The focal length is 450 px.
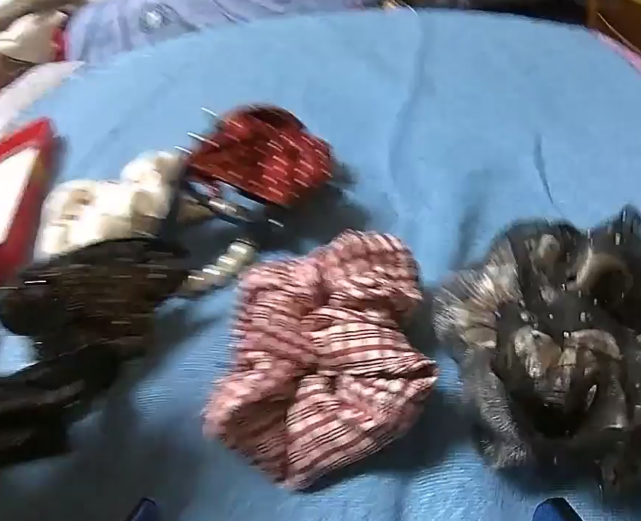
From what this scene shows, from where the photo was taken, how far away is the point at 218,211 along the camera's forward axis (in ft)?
0.749

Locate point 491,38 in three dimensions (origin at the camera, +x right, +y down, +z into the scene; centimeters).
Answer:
(20.7, -29.9, 50.0)

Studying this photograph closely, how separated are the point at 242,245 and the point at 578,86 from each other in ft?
1.214

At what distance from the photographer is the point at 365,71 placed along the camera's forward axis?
0.421m

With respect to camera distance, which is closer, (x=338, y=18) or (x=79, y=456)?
(x=79, y=456)

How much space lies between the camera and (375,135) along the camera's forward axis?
313 mm

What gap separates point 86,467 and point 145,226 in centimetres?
12.2

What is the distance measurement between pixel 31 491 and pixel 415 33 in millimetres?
599

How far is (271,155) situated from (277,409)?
0.133 m

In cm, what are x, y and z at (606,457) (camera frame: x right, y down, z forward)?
(8.1, 5.1, 9.8)

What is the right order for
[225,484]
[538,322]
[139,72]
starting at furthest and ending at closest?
1. [139,72]
2. [225,484]
3. [538,322]

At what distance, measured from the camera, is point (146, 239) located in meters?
0.198

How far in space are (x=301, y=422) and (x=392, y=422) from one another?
0.029 meters

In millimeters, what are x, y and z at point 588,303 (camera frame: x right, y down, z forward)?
(79, 9, 116)

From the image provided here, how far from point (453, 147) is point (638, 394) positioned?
0.222 metres

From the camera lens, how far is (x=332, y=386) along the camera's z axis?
0.138 meters

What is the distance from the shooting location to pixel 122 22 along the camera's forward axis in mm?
1652

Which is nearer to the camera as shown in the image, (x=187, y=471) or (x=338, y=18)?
(x=187, y=471)

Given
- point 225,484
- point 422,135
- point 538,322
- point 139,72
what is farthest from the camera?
point 139,72

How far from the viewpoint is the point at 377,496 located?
0.430 ft

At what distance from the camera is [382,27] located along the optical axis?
0.561m

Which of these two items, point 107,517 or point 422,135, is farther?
point 422,135

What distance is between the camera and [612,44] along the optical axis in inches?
20.13
